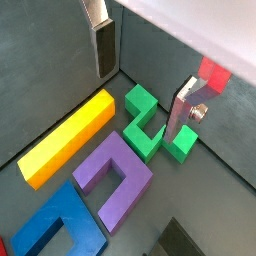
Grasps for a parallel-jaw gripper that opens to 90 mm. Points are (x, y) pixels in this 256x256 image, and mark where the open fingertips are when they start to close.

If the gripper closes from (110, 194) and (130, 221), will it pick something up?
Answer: Yes

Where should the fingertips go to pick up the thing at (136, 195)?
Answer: [[105, 189], [148, 209]]

